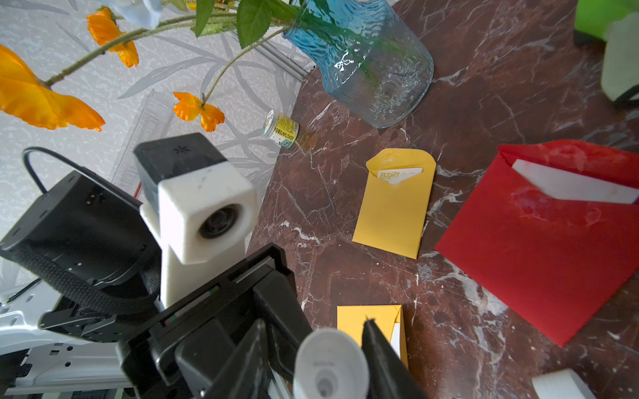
1. What's the range from the camera to point [243, 315]?
Approx. 0.134 meters
2. Is point [84, 40] more in the foreground than point [211, 179]? (Y/N)
N
3. Which lies at the greater depth: point [402, 343] or point [309, 292]?
Point [309, 292]
4. camera to point [231, 375] distance pls
Approx. 0.066 meters
